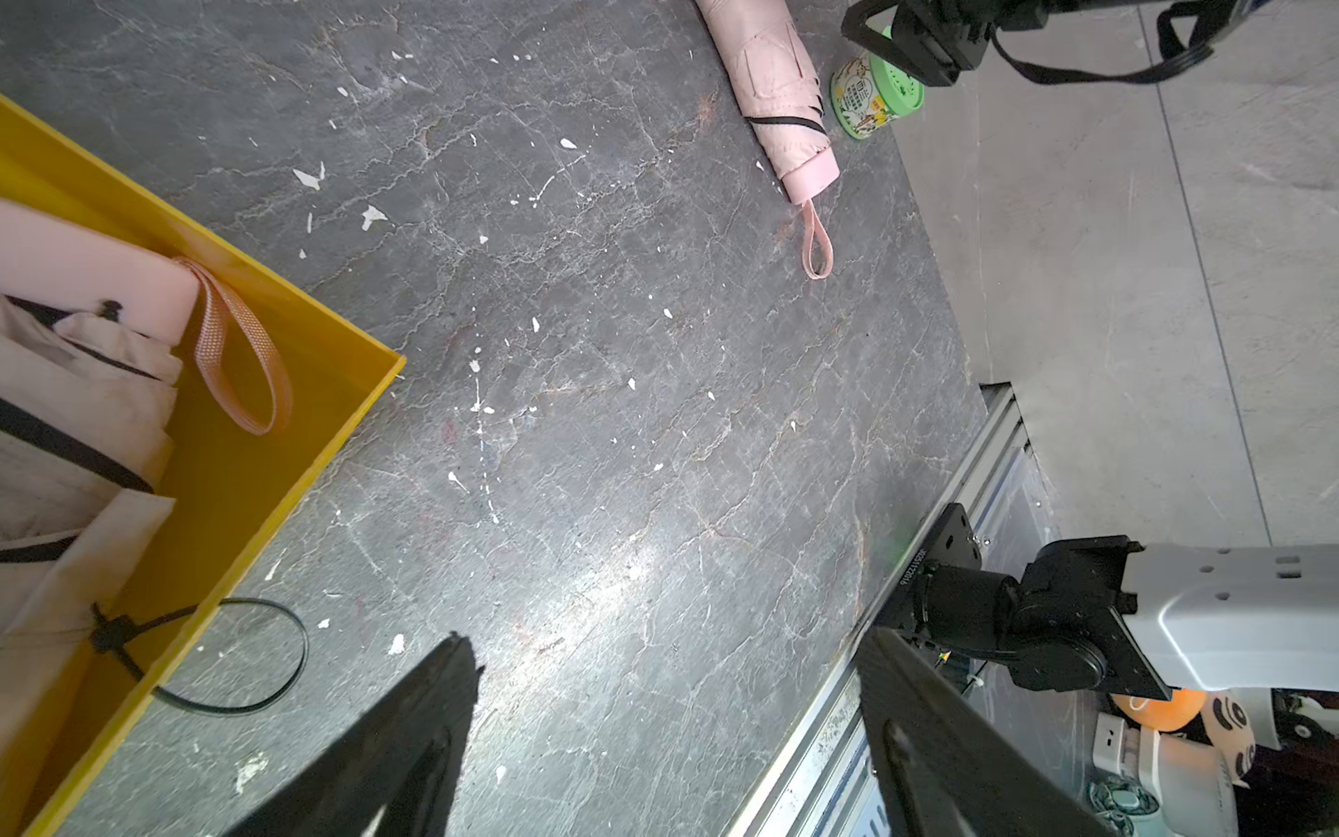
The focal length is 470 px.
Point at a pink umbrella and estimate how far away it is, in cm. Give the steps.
Pixel: (774, 79)
Endpoints: (759, 139), (823, 113)
Span in pixels = sqrt((823 - 759)**2 + (139 - 113)**2) = 69 px
Actual span ~ 5.0 cm
Depth = focal length * actual span / span in pixels = 470 * 5.0 / 69 = 34.1 cm
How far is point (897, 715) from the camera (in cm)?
8.1
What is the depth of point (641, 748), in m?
0.247
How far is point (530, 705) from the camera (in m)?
0.217
